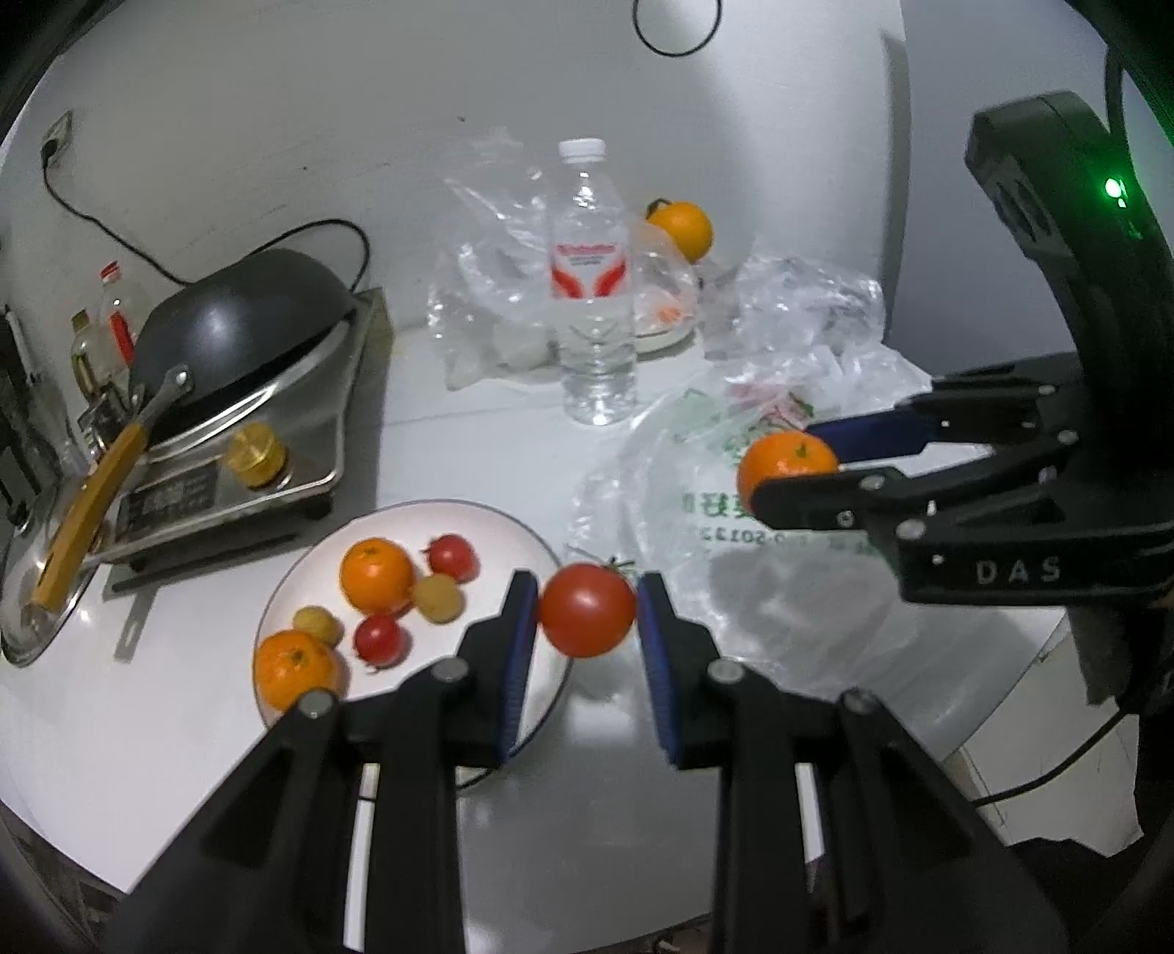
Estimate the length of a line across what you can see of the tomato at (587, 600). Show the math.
Physical size ≈ 2.7 cm
Edge pixels: (587, 562), (587, 658)
Size in the image = 658 − 562 = 96 px
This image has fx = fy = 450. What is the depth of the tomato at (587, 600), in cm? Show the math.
Depth = focal length × physical size ÷ size in the image = 450 × 2.7 ÷ 96 = 12.7 cm
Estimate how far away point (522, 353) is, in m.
0.45
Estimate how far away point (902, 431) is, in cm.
13.8
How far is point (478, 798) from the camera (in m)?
0.16
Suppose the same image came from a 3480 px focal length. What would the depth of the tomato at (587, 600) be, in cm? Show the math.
Depth = focal length × physical size ÷ size in the image = 3480 × 2.7 ÷ 96 = 97.9 cm
